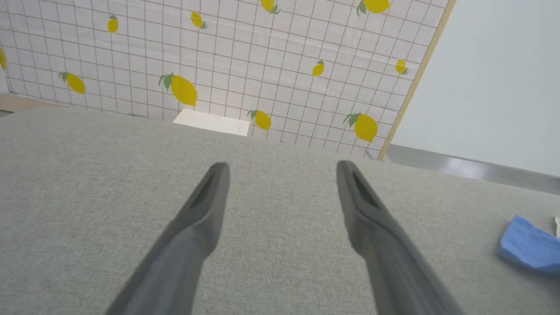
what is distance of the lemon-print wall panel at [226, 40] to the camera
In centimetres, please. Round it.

78 centimetres.

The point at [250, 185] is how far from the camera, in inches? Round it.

12 inches.

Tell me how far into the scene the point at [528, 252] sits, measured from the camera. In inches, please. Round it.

12 inches.

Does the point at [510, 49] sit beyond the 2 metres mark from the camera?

No.

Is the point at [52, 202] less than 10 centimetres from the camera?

No.

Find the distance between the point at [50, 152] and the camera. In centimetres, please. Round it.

29 centimetres.

